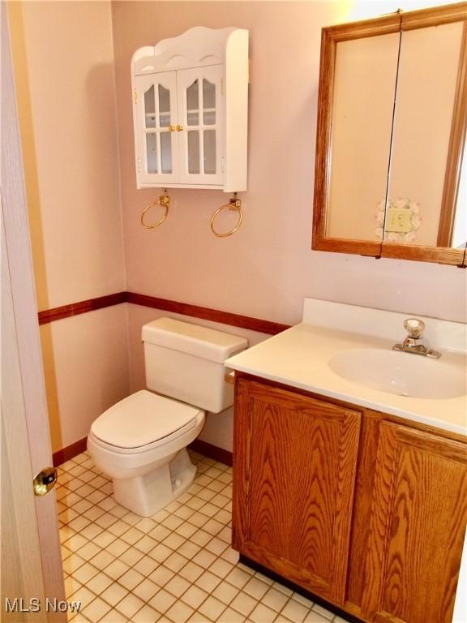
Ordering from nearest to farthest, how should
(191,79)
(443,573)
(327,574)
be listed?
(443,573)
(327,574)
(191,79)

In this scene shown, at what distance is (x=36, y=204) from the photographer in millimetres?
2148

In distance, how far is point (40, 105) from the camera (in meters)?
2.09

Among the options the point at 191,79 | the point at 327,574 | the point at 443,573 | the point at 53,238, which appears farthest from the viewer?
the point at 53,238

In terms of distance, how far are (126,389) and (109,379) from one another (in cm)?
17

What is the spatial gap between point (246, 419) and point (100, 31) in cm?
197

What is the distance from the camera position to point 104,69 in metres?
2.34

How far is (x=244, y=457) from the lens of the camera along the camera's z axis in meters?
1.66

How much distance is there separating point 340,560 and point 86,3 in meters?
2.55

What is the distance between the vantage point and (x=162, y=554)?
1.89 m

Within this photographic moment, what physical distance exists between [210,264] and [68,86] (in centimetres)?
105

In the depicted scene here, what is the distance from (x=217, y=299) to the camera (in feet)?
7.49

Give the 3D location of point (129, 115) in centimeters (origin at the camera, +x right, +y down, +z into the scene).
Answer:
(-53, -100, 239)

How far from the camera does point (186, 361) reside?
86.1 inches

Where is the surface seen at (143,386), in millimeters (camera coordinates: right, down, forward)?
(-528, 438, 2746)

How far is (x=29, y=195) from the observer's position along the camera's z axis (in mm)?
2115

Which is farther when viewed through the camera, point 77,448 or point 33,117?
point 77,448

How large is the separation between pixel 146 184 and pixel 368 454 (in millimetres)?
1493

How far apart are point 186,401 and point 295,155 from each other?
1212mm

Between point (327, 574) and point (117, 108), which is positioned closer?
point (327, 574)

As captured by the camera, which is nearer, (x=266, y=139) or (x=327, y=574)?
(x=327, y=574)

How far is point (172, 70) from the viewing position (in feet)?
6.34

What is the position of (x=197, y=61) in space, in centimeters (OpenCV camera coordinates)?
(-14, -99, 187)
